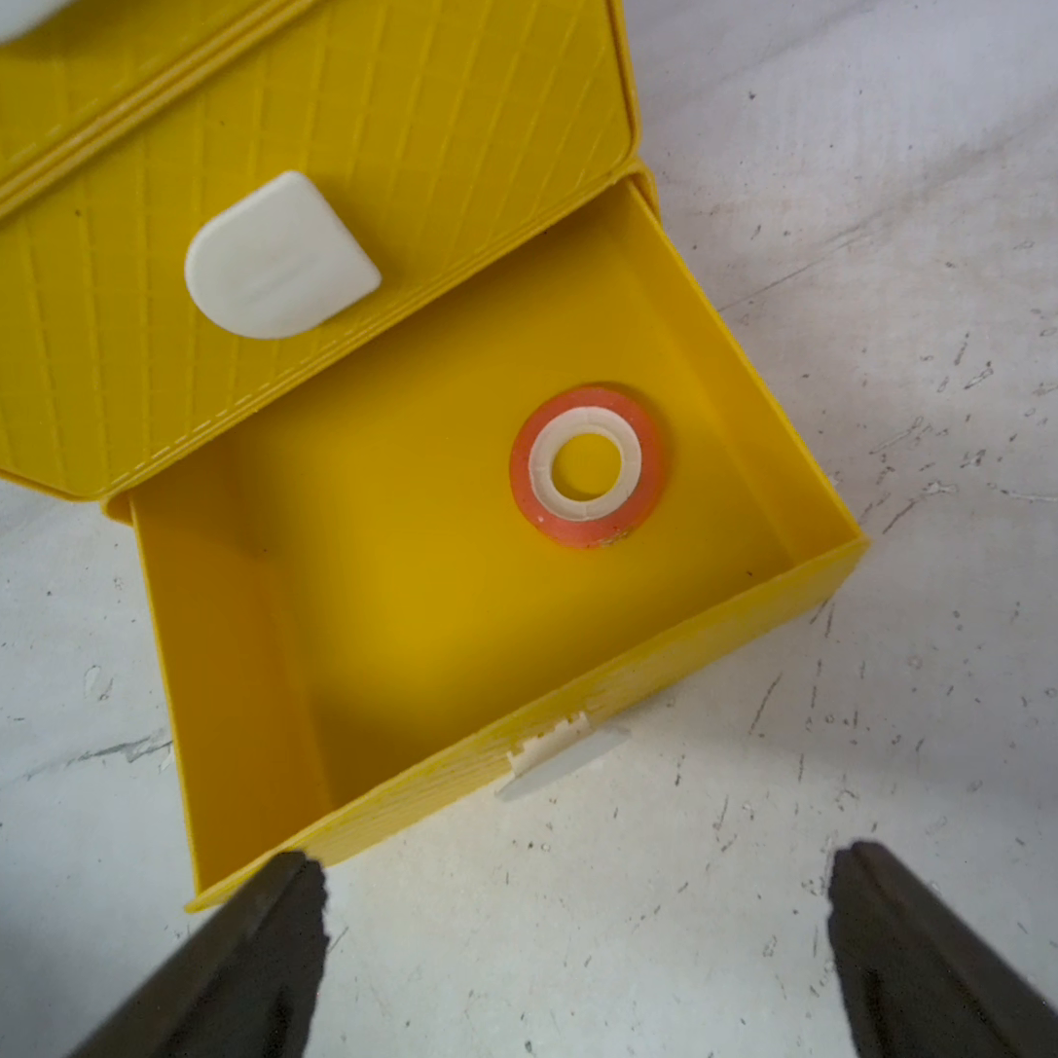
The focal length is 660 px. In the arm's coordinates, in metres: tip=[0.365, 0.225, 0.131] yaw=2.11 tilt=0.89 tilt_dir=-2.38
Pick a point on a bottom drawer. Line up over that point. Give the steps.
Bottom drawer: pixel (383, 629)
Spot straight below the gripper: (673, 842)
Error right in the image ~ -0.101 m
Error up in the image ~ 0.064 m
Image right, in the arm's axes = (cos(yaw), sin(yaw)) = (cos(2.11), sin(2.11)) = (-0.513, 0.858)
Image up, in the arm's axes = (-sin(yaw), cos(yaw)) = (-0.858, -0.513)
Move = error right * image right + error up * image up = -0.101 * (-0.513, 0.858) + 0.064 * (-0.858, -0.513) = (-0.003, -0.119) m
Goal = tip + move = (0.365, 0.225) + (-0.003, -0.119) = (0.362, 0.106) m
Length of the move = sqrt((-0.003)**2 + (-0.119)**2) = 0.119 m
Lined up to begin with (within 0.02 m)? 0.119 >= 0.02, so no
